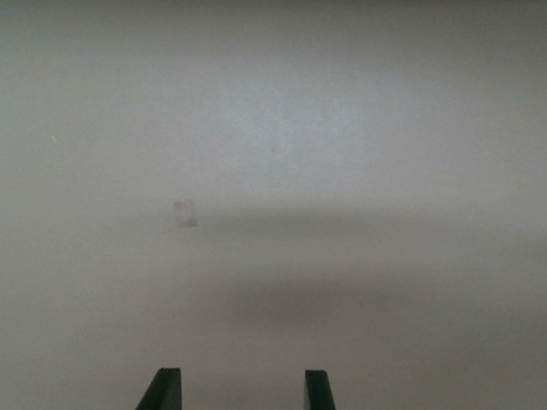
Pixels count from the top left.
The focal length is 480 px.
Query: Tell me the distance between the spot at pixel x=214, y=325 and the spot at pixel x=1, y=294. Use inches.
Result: About 9.4 inches
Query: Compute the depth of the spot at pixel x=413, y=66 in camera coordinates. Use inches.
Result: About 18.9 inches
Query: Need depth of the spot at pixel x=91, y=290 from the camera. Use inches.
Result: About 20.4 inches
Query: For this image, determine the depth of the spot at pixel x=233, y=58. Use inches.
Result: About 19.3 inches
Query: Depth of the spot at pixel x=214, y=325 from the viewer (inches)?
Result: About 20.2 inches
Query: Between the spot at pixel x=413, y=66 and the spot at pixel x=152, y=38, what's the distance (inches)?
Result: About 10.5 inches
